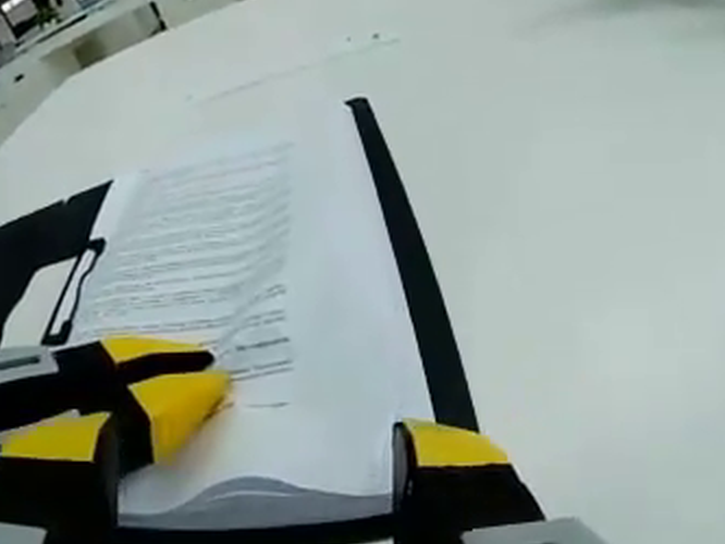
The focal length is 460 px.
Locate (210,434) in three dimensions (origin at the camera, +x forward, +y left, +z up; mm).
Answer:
(167, 57, -65)

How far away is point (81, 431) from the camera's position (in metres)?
0.087

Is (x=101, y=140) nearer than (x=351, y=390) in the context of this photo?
No

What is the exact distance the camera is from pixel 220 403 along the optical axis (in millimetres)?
177

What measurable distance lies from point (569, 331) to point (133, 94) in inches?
25.26

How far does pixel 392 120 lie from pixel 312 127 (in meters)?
0.061

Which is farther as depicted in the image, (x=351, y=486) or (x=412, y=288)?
(x=412, y=288)

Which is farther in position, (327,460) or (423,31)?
(423,31)

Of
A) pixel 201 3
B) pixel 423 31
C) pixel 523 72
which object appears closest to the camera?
pixel 523 72

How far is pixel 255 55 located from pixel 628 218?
48.9cm

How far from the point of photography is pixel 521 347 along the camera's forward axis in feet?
0.595

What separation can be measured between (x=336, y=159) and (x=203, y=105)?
24.7 cm

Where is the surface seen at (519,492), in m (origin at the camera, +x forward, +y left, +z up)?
(0.084, -0.035, -0.045)

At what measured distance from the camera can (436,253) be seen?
0.228 meters

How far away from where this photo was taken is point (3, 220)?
0.402 m

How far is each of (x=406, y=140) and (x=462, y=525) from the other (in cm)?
26.7

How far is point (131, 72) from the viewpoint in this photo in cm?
69.2

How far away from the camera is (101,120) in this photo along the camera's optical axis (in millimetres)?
536

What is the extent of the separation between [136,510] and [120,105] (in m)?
0.587

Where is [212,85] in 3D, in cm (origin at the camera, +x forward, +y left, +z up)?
(49.3, 17.2, 22.2)

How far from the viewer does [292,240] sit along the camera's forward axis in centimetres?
24.2

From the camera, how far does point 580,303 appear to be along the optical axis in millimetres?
187

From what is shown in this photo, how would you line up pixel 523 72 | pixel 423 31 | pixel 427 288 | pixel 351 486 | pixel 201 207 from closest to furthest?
pixel 351 486 < pixel 427 288 < pixel 201 207 < pixel 523 72 < pixel 423 31
